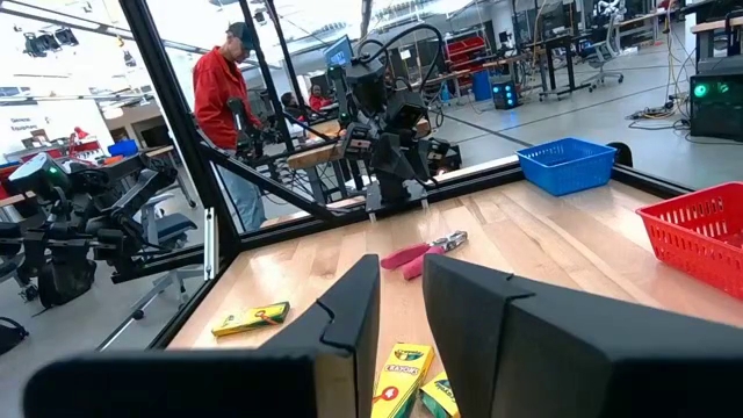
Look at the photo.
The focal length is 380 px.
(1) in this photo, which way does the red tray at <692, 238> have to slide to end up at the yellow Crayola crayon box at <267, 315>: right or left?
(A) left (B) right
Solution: (A) left
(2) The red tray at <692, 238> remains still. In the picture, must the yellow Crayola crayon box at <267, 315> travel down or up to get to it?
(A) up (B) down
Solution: (A) up
